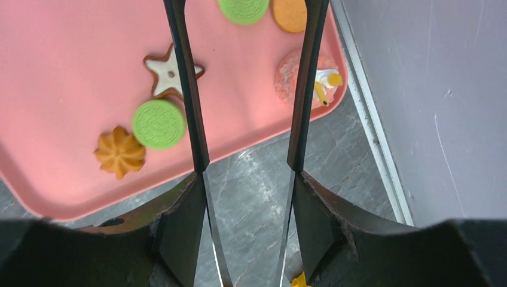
Moving sideways, through which edge could the pink tray at (76, 44) leave the frame only after the longer trip: right or left? -> right
Cutting the photo along a vertical line between the orange round cookie at (293, 24) and the orange flower-shaped pastry, which half, left or right, would the orange flower-shaped pastry end up in? -> left
A guess about which side of the star cookie at (161, 65) the orange round cookie at (293, 24) is on turned out correct. Which side was guessed, right or left? -> right
Would rotating the camera to the right push the orange flower-shaped pastry further from the centre of view? -> yes
If you covered the half of the photo that doesn't show the star cookie at (161, 65), which half would stay visible, left or right? -> left
